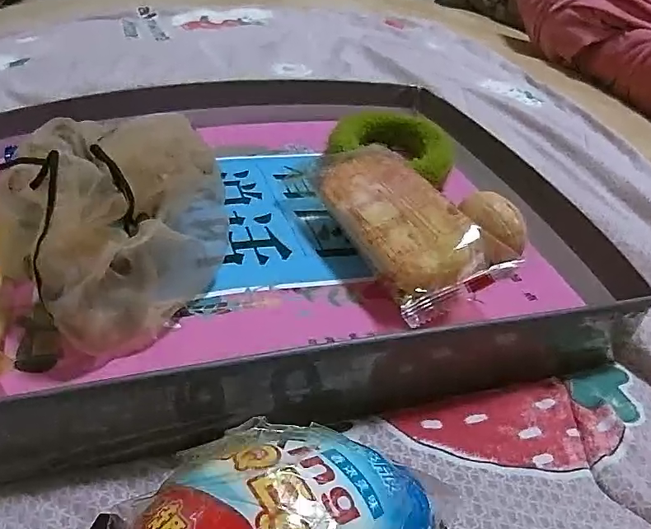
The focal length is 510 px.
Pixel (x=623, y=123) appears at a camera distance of 58.3 cm.
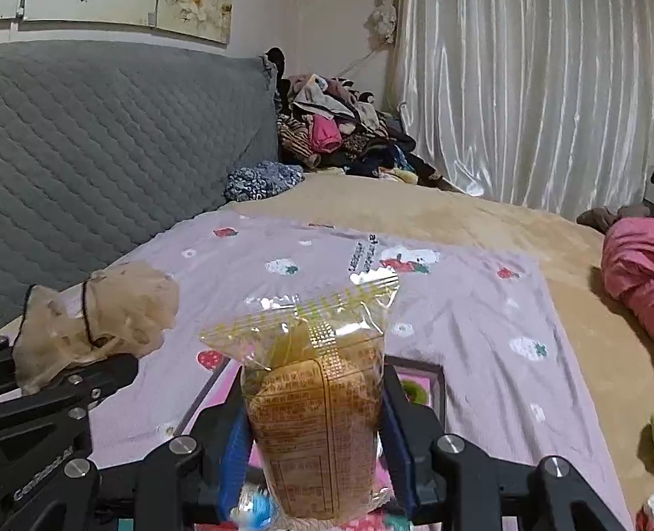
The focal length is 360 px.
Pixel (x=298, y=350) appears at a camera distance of 10.1 cm.
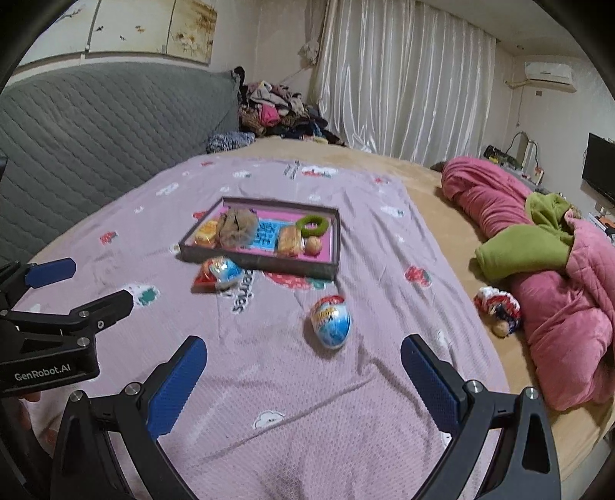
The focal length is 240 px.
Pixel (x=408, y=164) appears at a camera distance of 140.9 cm.
